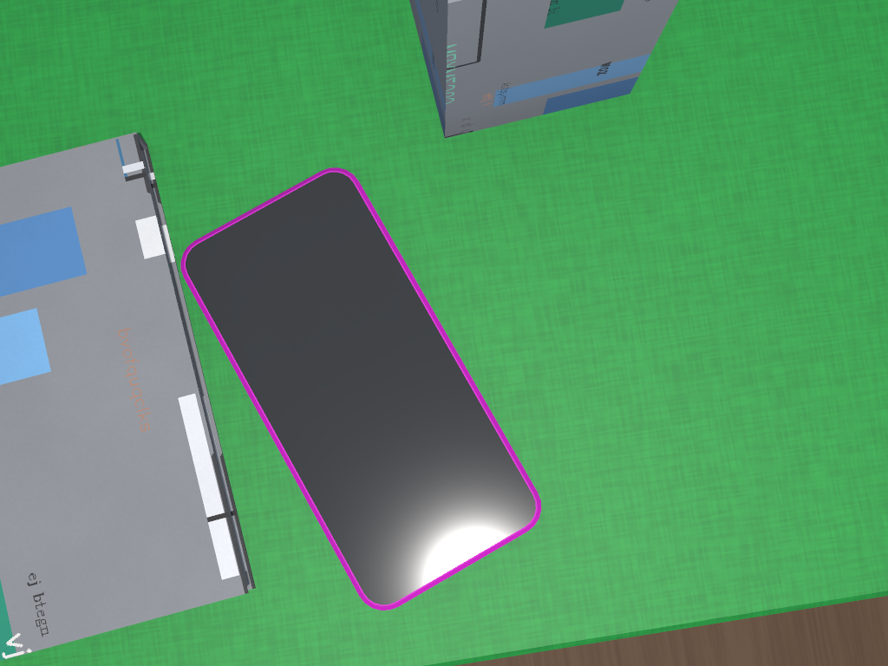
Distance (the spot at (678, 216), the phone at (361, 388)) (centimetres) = 13
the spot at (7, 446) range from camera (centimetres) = 37
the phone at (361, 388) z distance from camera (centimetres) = 38
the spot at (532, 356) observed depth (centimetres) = 39
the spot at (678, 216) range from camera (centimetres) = 39
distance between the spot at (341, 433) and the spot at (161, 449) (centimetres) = 6
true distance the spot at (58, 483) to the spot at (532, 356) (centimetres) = 16
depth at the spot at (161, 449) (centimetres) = 37
